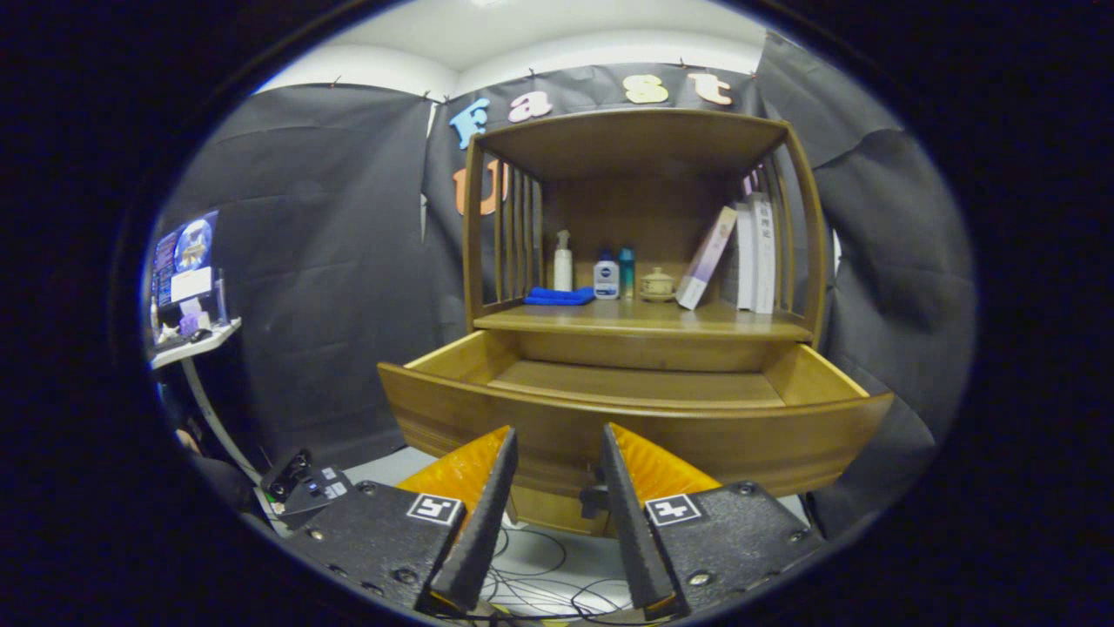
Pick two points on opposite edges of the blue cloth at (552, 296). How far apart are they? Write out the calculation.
Actual span ≈ 15.1 cm
Edge pixels: (526, 297), (593, 295)
Span in pixels = sqrt((593 - 526)^2 + (297 - 295)^2) = 67 px
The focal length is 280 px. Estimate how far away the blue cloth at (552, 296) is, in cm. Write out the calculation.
Depth = focal length * actual span / span in pixels = 280 * 15.1 / 67 = 63.1 cm
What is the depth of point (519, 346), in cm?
55.4
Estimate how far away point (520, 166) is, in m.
0.570
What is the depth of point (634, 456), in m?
0.108
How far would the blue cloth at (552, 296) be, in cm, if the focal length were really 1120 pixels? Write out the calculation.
Depth = focal length * actual span / span in pixels = 1120 * 15.1 / 67 = 252.4 cm
